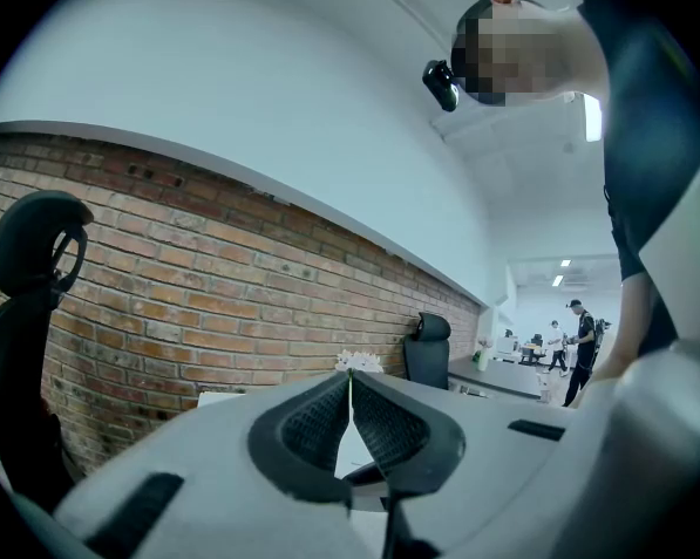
Measured from the camera, point (306, 326) is 670 mm away.
As the crow flies, point (491, 256) to point (326, 186) is 2721 mm.
The range from the camera to point (252, 154) is 434 mm.
